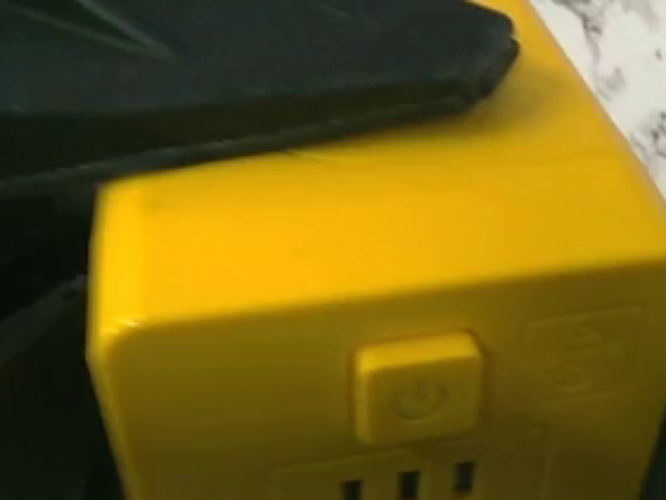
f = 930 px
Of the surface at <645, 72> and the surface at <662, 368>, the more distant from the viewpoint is the surface at <645, 72>.
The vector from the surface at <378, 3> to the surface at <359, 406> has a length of 0.04 m.
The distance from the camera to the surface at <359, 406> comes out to 0.09 m.
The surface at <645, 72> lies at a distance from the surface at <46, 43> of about 0.41 m.
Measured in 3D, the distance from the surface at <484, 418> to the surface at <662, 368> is 0.02 m.
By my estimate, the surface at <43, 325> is 0.13 m from the camera.
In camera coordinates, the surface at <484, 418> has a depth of 0.10 m.
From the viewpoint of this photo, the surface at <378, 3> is 0.10 m away.
